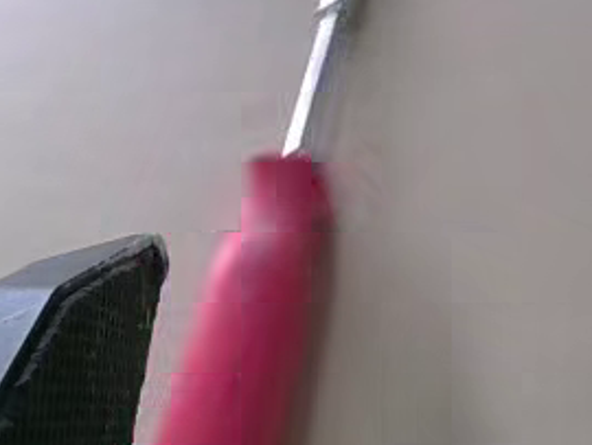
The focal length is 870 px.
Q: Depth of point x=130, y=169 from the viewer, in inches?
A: 8.7in
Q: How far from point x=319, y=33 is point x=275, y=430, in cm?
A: 11.4cm
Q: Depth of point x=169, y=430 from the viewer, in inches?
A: 6.3in
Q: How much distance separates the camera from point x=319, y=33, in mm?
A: 232mm
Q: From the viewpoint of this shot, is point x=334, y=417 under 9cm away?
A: nope
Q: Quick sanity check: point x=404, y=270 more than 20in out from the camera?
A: nope
